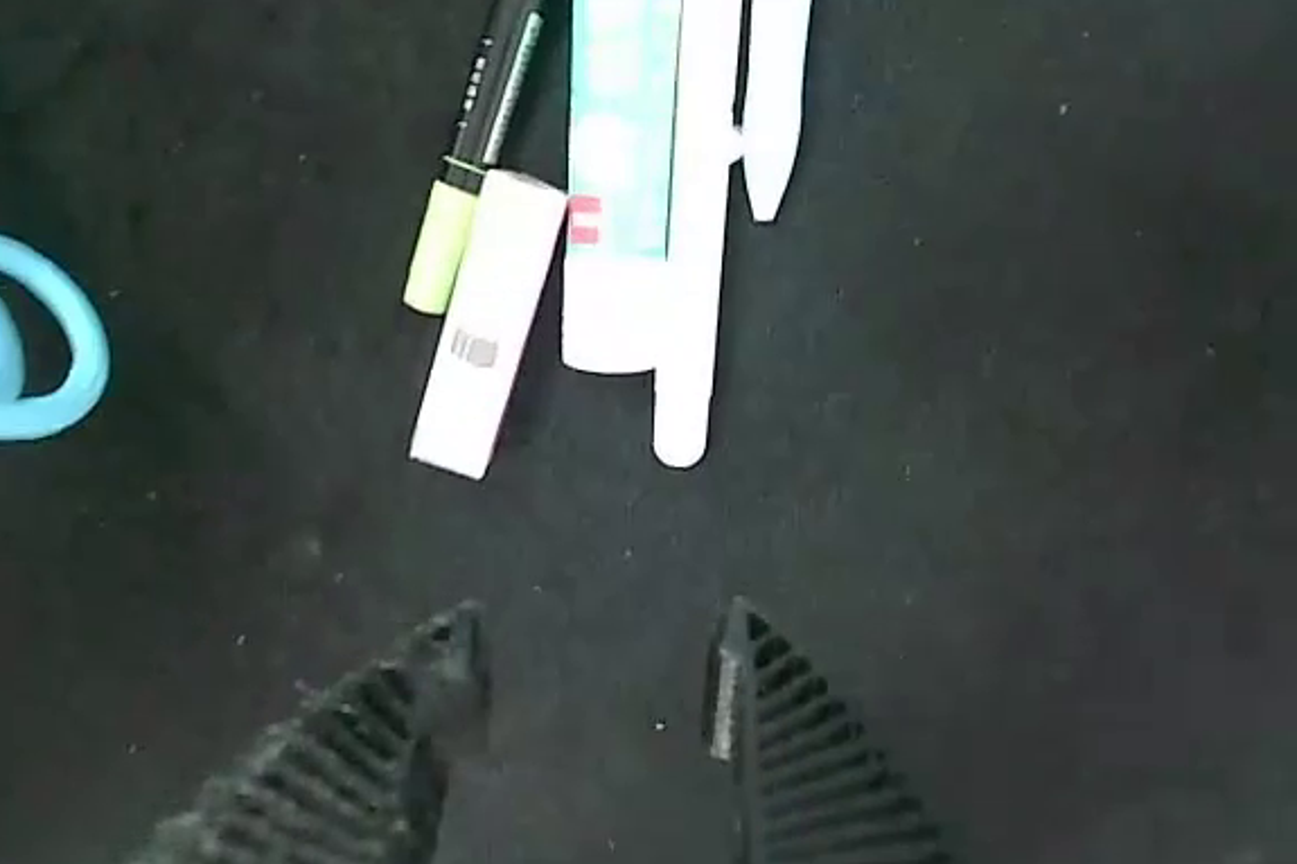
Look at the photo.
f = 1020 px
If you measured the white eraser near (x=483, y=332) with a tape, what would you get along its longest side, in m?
~0.063 m

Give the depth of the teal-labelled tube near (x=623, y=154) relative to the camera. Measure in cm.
~20.2 cm

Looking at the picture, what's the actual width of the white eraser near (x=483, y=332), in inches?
~0.7 in

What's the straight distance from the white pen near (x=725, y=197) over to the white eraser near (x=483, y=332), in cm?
~5.7 cm

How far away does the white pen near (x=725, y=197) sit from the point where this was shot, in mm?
~211 mm

